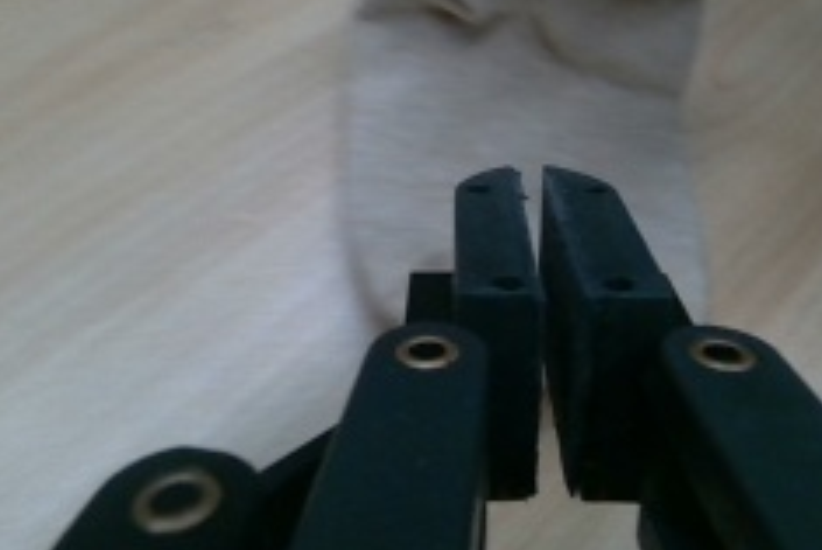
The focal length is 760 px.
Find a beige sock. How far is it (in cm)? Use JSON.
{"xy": [522, 26], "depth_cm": 19.7}
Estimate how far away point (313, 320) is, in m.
0.16
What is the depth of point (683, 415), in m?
0.07
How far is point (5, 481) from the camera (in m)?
0.14
